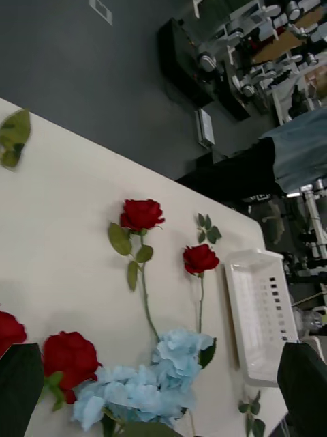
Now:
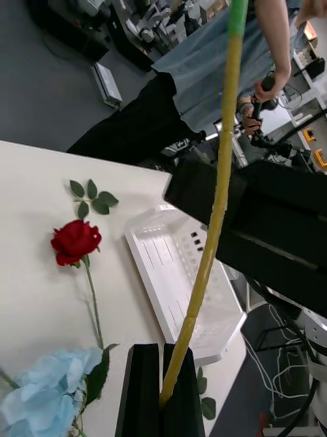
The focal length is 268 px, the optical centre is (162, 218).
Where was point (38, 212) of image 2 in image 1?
[179, 231]
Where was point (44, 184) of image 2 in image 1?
[183, 213]
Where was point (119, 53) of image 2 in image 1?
[219, 102]
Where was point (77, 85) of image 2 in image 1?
[181, 125]
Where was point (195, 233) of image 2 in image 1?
[274, 278]
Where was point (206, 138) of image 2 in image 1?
[288, 195]
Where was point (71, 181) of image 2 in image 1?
[199, 214]
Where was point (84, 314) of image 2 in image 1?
[193, 312]
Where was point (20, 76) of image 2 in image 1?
[143, 113]
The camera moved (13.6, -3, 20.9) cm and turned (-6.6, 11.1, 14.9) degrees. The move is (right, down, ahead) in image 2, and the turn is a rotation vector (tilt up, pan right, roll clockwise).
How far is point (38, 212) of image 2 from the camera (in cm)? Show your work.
Same point in image 1: (179, 231)
Lens distortion: small
Corrected for the turn = (179, 231) rotated by (6.6, -11.1, -14.9) degrees = (126, 202)
Disparity in x = 126 - 38 = 88 px
Pixels from centre = 126 - 162 = -36 px
Depth = (focal length * move right - pixels from centre * move ahead) / disparity = (268 * 13.6 - (-36) * 20.9) / 88 = (3644.8 - (-752.4)) / 88 = 4397.2 / 88 = 50.0 cm
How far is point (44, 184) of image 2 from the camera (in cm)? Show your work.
Same point in image 1: (183, 213)
Lens distortion: small
Corrected for the turn = (183, 213) rotated by (6.6, -11.1, -14.9) degrees = (125, 184)
Disparity in x = 125 - 44 = 81 px
Pixels from centre = 125 - 162 = -37 px
Depth = (focal length * move right - pixels from centre * move ahead) / disparity = (268 * 13.6 - (-37) * 20.9) / 81 = (3644.8 - (-773.3)) / 81 = 4418.1 / 81 = 54.5 cm
